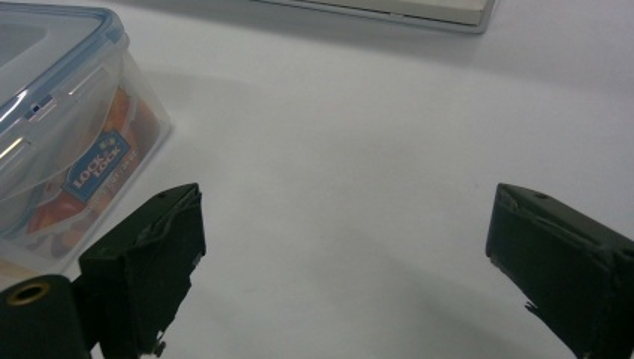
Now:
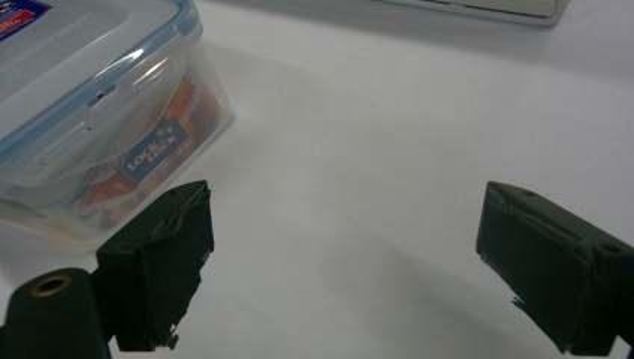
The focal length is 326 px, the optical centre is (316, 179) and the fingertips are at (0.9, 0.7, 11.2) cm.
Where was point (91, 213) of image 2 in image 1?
[40, 240]
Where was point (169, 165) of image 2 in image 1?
[117, 179]
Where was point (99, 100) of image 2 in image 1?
[36, 113]
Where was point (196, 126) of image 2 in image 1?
[138, 137]
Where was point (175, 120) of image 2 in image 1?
[116, 131]
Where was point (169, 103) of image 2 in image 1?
[108, 114]
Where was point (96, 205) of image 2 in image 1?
[45, 230]
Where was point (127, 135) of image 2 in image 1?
[66, 148]
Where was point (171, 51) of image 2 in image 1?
[103, 59]
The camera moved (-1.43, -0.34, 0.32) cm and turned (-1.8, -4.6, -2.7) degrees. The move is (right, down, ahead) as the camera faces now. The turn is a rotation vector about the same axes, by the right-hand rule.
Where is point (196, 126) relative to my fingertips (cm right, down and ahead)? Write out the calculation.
In image 1: (138, 137)
Lens distortion: small
With the camera's turn undone = (138, 137) rotated by (1.8, 4.6, 2.7) degrees = (172, 121)
Shift in x = 172 - 196 = -24 px
Pixels from centre = 172 - 316 = -144 px
Depth = (focal length * move right - pixels from centre * move ahead) / shift = (326 * (-1.43) - (-144) * 0.32) / (-24) = (-466.18 - (-46.08)) / (-24) = -420.1 / (-24) = 17.5 cm
Right of the camera = (x - centre x) * depth / focal length = (196 - 316) * 17.5 / 326 = -6.4 cm
Down from the camera = (y - centre y) * depth / focal length = (126 - 179) * 17.5 / 326 = -2.8 cm
From the fingertips = (right, down, depth) - fingertips = (-6.4, -2.8, 17.5) - (0.9, 0.7, 11.2) = (-7.3, -3.5, 6.3) cm
Between the fingers? no
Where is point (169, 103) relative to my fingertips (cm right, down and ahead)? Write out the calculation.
In image 1: (108, 114)
Lens distortion: small
With the camera's turn undone = (108, 114) rotated by (1.8, 4.6, 2.7) degrees = (145, 98)
Shift in x = 145 - 169 = -24 px
Pixels from centre = 145 - 316 = -171 px
Depth = (focal length * move right - pixels from centre * move ahead) / shift = (326 * (-1.43) - (-171) * 0.32) / (-24) = (-466.18 - (-54.72)) / (-24) = -411.46 / (-24) = 17.1 cm
Right of the camera = (x - centre x) * depth / focal length = (169 - 316) * 17.1 / 326 = -7.7 cm
Down from the camera = (y - centre y) * depth / focal length = (103 - 179) * 17.1 / 326 = -4.0 cm
From the fingertips = (right, down, depth) - fingertips = (-7.7, -4.0, 17.1) - (0.9, 0.7, 11.2) = (-8.6, -4.7, 5.9) cm
Between the fingers? no
